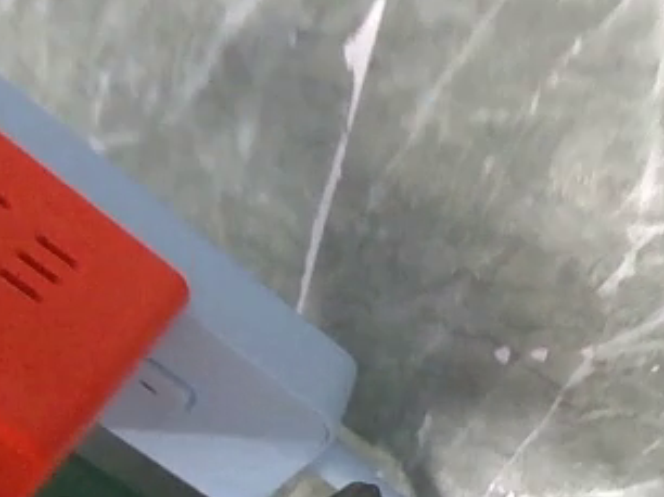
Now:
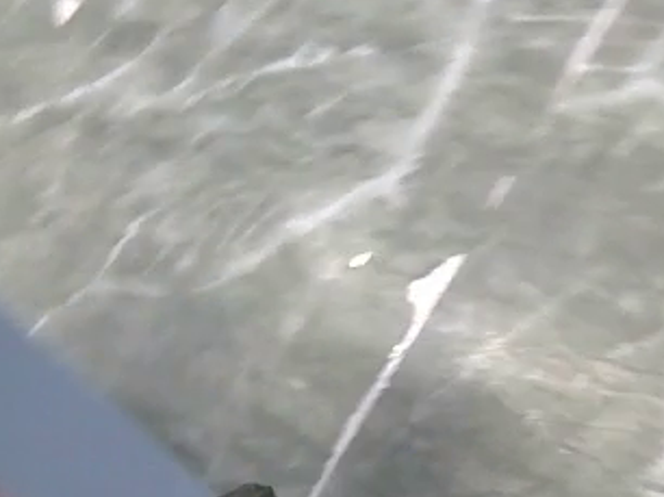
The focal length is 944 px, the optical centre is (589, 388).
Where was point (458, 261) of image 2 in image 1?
[382, 3]
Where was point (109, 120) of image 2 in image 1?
out of view
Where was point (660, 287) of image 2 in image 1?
out of view
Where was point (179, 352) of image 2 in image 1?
[163, 196]
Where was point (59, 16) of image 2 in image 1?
out of view
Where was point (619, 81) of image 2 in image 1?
out of view
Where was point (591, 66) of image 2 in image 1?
out of view
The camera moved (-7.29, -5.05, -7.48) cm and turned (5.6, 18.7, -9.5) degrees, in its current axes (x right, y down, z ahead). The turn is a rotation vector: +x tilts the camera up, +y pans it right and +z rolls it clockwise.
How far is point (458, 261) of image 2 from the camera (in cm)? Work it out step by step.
In image 1: (382, 3)
Lens distortion: small
With the camera's turn undone = (382, 3) rotated by (-5.6, -18.7, 9.5) degrees = (107, 9)
Parallax in x = 107 − 458 = -351 px
Pixels from centre = 107 − 589 = -482 px
Depth = (focal length × move right − pixels from centre × move ahead) / parallax = (944 × (-7.29) − (-482) × (-7.48)) / (-351) = (-6881.76 − 3605.36) / (-351) = -10487.12 / (-351) = 29.9 cm
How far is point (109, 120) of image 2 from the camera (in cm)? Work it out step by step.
In image 1: out of view, so can't triangulate
Depth ≈ 33.0 cm
